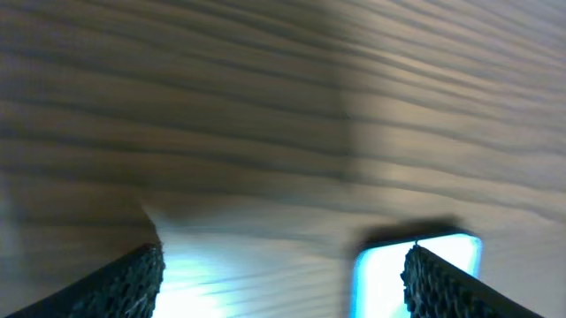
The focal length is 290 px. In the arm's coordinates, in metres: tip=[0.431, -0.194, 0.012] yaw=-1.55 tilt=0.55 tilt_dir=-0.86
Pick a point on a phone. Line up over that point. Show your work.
Phone: pixel (378, 301)
Where the gripper would land: (259, 237)
Offset right in the picture ≈ 0.060 m
Offset up in the picture ≈ -0.040 m
Picture right, in the arm's axes = (cos(yaw), sin(yaw)) = (cos(-1.55), sin(-1.55)) = (0.021, -1.000)
Picture up, in the arm's axes = (-sin(yaw), cos(yaw)) = (1.000, 0.021)
Move = offset right × picture right + offset up × picture up = 0.060 × (0.021, -1.000) + (-0.040) × (1.000, 0.021) = (-0.039, -0.061) m
Target = tip + move = (0.431, -0.194) + (-0.039, -0.061) = (0.392, -0.255) m
Length of the move = √((-0.039)² + (-0.061)²) = 0.072 m
Already lined up (within 0.02 m)? 0.072 ≥ 0.02, so no
